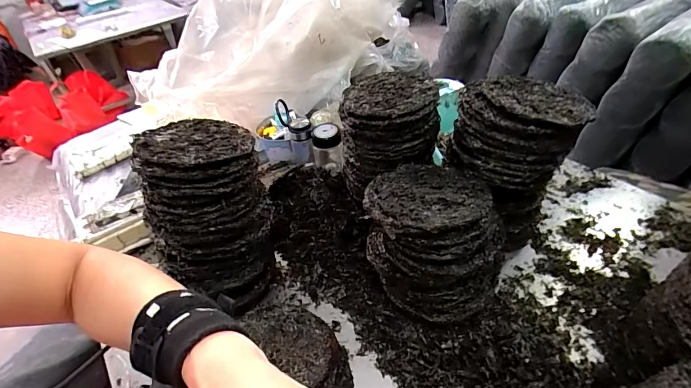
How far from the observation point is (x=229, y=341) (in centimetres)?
25.3

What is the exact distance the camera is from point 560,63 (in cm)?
176.8

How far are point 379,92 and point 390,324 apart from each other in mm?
464

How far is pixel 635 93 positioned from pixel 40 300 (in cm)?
188.5

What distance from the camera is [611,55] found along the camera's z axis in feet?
5.054

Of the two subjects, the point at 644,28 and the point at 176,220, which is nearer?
the point at 176,220

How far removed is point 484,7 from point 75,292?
2.278m

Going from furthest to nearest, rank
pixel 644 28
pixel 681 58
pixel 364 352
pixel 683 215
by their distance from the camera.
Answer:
1. pixel 644 28
2. pixel 681 58
3. pixel 683 215
4. pixel 364 352

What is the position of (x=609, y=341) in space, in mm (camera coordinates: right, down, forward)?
(457, 256, 626)

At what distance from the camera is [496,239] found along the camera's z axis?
600mm

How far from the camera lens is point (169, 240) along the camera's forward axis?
613mm

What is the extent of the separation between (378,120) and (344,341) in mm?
423

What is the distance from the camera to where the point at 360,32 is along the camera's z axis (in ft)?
4.004

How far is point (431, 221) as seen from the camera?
563 millimetres

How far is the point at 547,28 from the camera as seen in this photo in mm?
1732

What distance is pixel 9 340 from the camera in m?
0.972

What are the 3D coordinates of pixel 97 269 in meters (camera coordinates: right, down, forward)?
(-0.219, 0.067, 0.320)

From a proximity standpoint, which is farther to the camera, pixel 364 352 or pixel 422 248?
pixel 364 352

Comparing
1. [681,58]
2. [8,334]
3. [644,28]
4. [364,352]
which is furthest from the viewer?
[644,28]

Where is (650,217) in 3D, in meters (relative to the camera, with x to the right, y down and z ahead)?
(0.687, 0.054, 0.813)

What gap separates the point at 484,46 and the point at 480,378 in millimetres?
2047

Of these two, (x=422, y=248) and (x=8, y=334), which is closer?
(x=422, y=248)

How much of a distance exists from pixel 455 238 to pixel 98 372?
1.332 m
